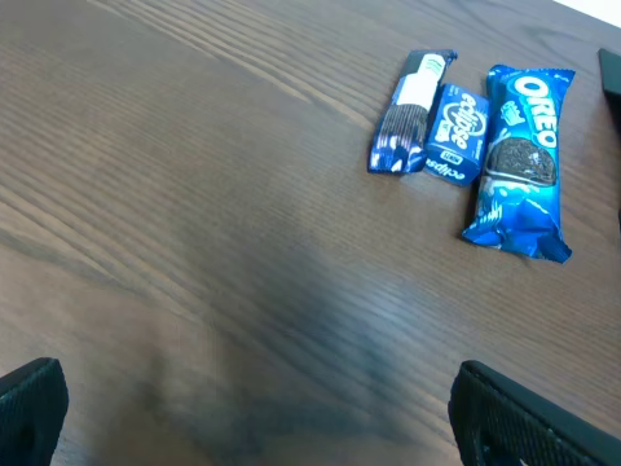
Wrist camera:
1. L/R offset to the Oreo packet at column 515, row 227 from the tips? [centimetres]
right by 14.4 cm
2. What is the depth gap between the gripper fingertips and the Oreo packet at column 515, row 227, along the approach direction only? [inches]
~5.4 in
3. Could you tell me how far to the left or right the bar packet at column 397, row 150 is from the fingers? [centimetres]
right by 8.8 cm
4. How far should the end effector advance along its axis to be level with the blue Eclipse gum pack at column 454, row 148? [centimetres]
~19.2 cm
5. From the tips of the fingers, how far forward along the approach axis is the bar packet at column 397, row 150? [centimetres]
~18.4 cm
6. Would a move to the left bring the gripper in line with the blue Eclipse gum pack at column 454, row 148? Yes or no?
no
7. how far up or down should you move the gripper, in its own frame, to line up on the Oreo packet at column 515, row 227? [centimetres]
down by 2.6 cm
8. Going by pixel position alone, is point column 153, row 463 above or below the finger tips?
below
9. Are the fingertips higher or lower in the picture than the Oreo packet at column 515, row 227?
lower
